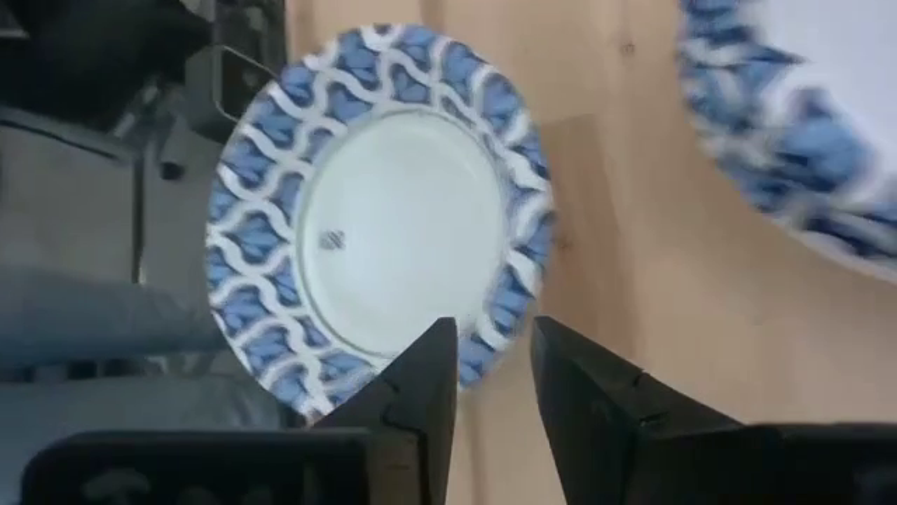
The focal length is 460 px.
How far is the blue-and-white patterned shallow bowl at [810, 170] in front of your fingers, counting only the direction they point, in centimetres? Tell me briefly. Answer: About 1.5 centimeters along the axis.
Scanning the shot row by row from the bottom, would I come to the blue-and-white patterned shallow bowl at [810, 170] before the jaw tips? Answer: No.
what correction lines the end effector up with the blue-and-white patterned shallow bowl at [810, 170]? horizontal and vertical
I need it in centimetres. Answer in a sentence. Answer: Go 7.8 centimeters right and 3.6 centimeters up.
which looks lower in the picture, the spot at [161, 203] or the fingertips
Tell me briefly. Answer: The fingertips are lower in the picture.
